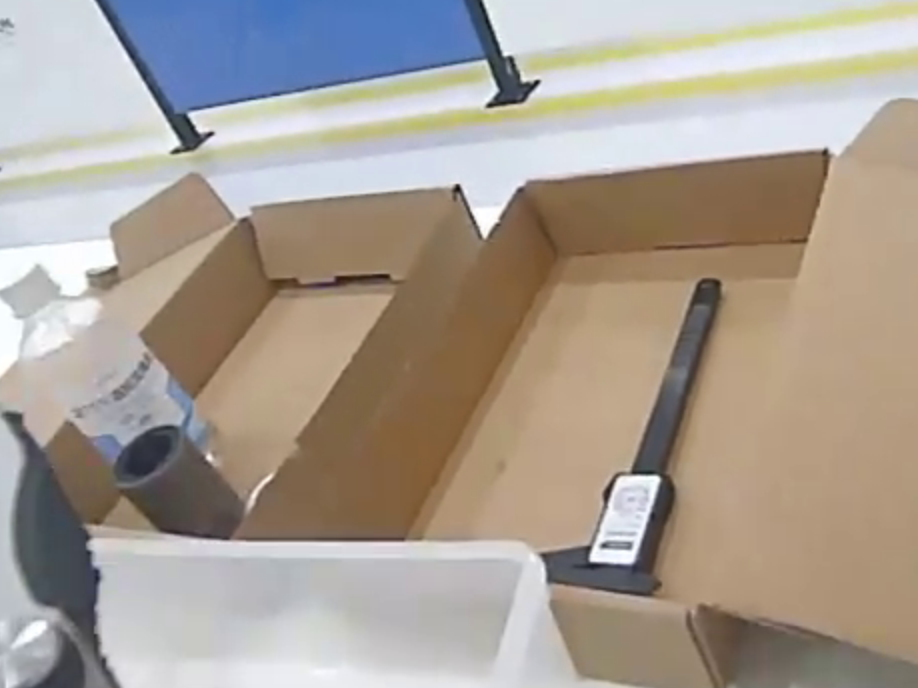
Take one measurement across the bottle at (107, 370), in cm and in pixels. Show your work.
Real size ≈ 6.6 cm
Edges: (68, 418), (136, 335)
Size in the image = √((136 − 68)² + (418 − 335)²) = 107 px
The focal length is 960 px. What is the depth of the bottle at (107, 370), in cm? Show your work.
Distance = focal length × real size ÷ size in the image = 960 × 6.6 ÷ 107 = 59.2 cm
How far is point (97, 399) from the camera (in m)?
0.58
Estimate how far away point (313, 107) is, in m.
3.49
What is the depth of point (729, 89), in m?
2.51
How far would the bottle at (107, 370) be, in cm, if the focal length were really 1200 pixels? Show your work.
Distance = focal length × real size ÷ size in the image = 1200 × 6.6 ÷ 107 = 74.0 cm
